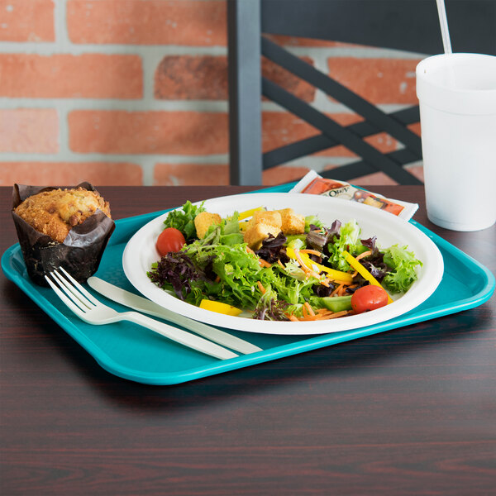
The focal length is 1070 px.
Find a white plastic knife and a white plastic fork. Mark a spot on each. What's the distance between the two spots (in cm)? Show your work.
White plastic knife: pixel (170, 316), depth ≈ 77.2 cm
White plastic fork: pixel (111, 315), depth ≈ 76.6 cm
Offset in the image plane ≈ 4.2 cm
Depth offset = 77.2 - 76.6 = 0.6 cm
Total distance = √(offset in the image plane² + depth offset²) = √(4.2² + 0.6²) = 4.2 cm
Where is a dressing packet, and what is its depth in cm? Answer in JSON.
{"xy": [354, 195], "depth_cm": 97.9}
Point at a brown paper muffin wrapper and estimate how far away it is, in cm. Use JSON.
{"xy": [67, 251], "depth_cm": 80.8}
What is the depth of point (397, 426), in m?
0.680
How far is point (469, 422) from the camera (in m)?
0.685
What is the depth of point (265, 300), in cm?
77.5
